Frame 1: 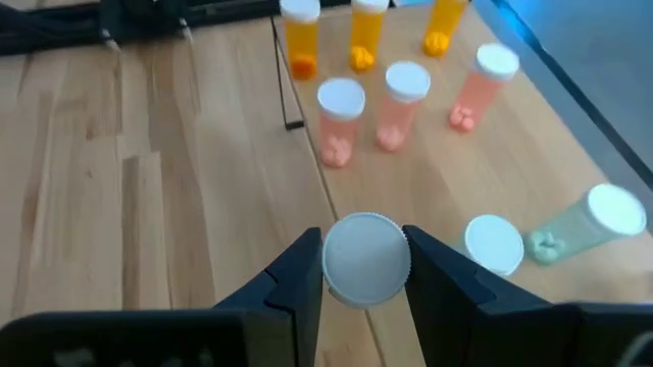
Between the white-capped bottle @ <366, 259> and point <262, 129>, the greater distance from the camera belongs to point <262, 129>.
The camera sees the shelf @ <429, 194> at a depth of 224 mm.
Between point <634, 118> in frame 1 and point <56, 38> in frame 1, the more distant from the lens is point <634, 118> in frame 1.
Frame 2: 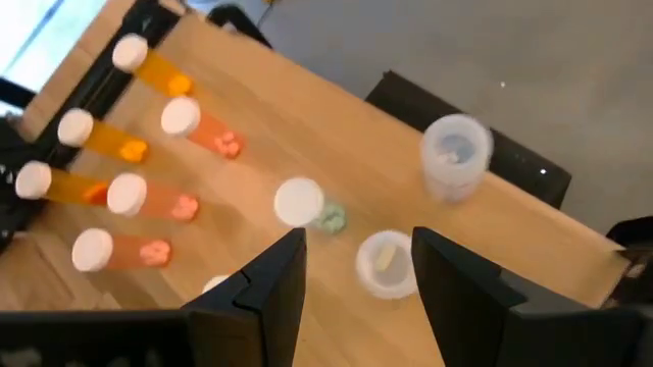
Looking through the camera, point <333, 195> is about 233 mm away.
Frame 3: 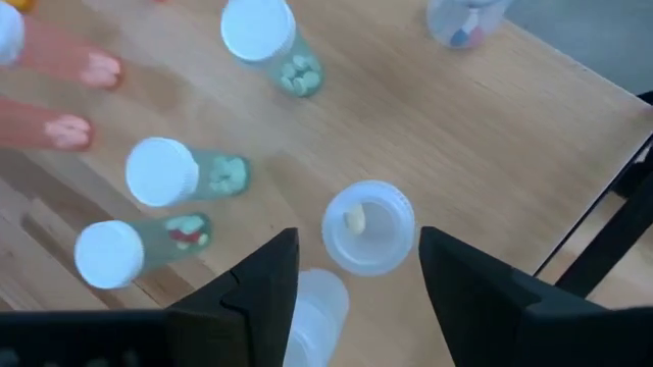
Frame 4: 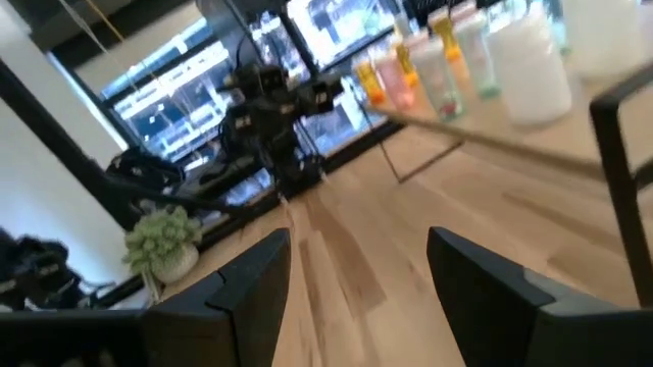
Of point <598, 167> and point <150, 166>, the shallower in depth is point <598, 167>.
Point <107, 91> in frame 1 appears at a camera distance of 445 mm.
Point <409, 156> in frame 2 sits 223 mm from the camera.
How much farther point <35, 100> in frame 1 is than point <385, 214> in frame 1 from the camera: 215 mm.
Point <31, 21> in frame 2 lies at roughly 1962 mm from the camera.
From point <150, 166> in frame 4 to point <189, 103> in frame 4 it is 1130 mm.
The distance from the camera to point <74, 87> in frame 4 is 3162 mm.
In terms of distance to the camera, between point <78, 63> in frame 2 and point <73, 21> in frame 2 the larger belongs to point <73, 21> in frame 2.
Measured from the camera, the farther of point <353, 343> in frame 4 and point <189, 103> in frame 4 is point <189, 103> in frame 4.
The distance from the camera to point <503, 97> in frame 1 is 268 mm.
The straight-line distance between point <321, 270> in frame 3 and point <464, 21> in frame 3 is 135 mm.
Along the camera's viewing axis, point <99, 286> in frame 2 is 460 mm out.
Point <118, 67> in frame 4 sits 3340 mm from the camera.
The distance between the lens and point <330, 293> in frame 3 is 160 mm.
